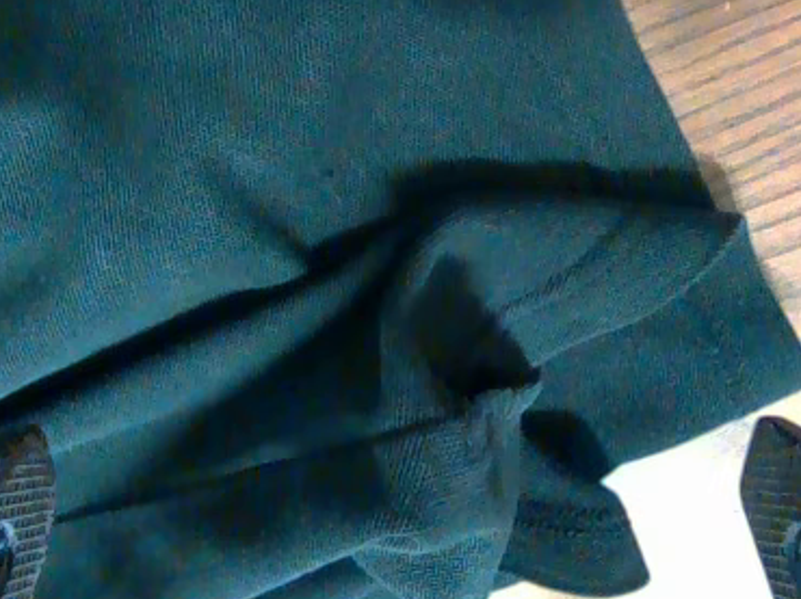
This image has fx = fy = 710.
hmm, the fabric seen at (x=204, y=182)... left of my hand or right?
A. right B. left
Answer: B
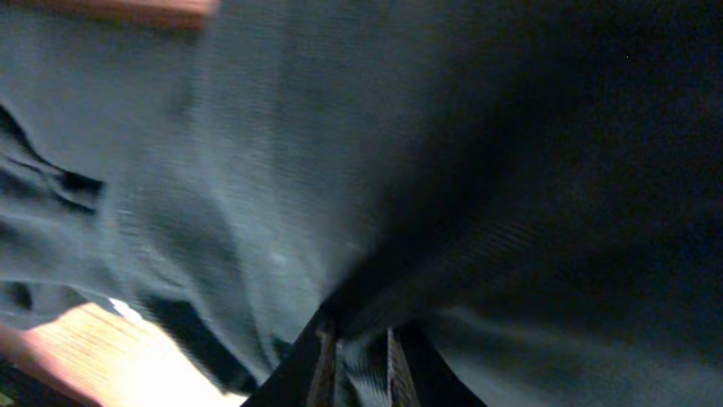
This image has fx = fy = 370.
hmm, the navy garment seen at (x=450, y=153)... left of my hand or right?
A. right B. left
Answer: A
